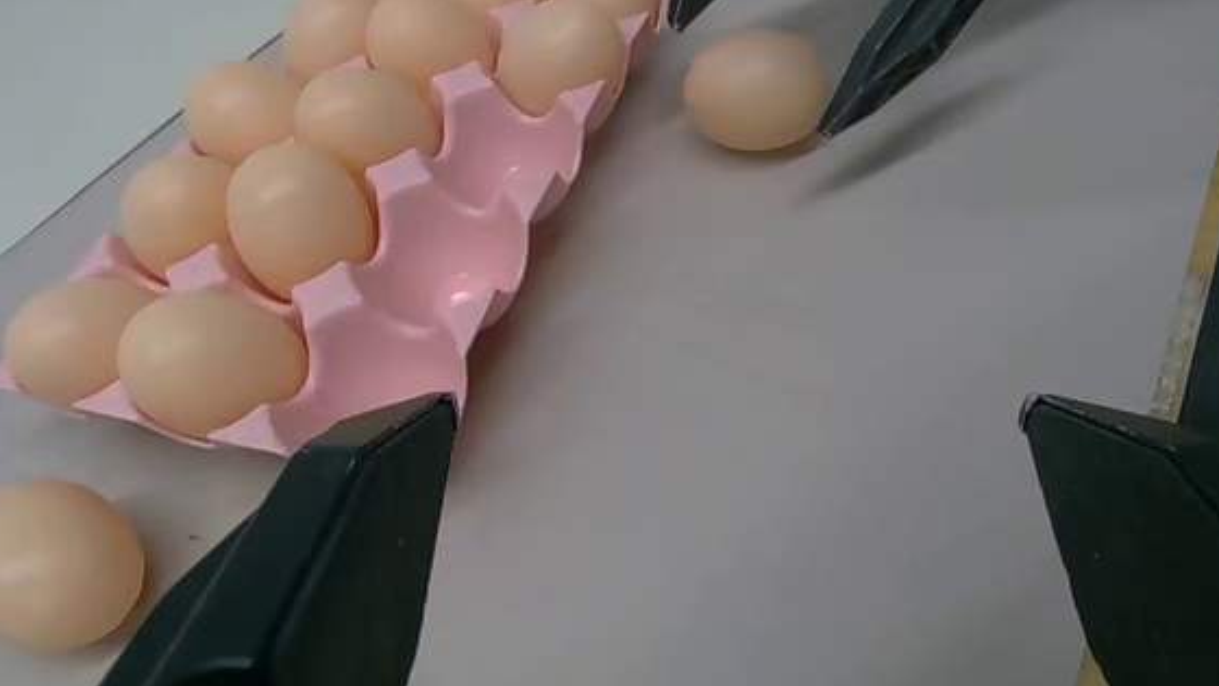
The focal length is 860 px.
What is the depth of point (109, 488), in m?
0.238
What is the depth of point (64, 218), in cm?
31.8
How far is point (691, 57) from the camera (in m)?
0.325
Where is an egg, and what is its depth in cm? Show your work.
Location: (53, 552)
Endpoints: (54, 480), (54, 652)
Size in pixels = 652 - 480 = 172 px
Actual size ≈ 4.0 cm
Depth = focal length × actual size / size in pixels = 860 × 4.0 / 172 = 20.0 cm
